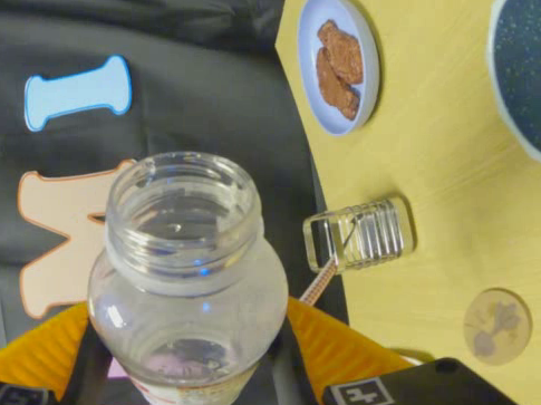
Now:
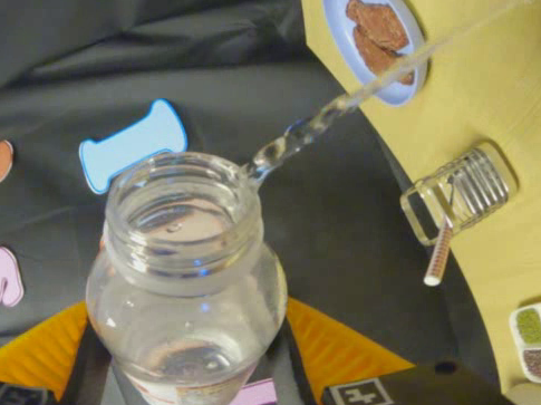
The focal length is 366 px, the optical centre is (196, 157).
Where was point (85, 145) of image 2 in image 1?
[33, 80]
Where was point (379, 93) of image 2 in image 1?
[321, 117]
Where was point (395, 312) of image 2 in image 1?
hidden
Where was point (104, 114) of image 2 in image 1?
[60, 55]
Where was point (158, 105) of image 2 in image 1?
[114, 61]
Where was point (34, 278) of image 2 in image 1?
out of view
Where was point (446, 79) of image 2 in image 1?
[385, 129]
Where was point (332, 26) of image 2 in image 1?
[301, 40]
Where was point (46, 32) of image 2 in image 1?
out of view
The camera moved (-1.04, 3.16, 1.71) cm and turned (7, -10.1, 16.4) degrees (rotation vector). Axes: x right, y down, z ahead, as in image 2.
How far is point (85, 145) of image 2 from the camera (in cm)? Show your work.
In image 1: (33, 80)
Lens distortion: too large to triangulate
Depth by eye ≈ 92.4 cm
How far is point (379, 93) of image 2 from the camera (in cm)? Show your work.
In image 1: (321, 117)
Lens distortion: too large to triangulate
Depth by eye ≈ 45.3 cm
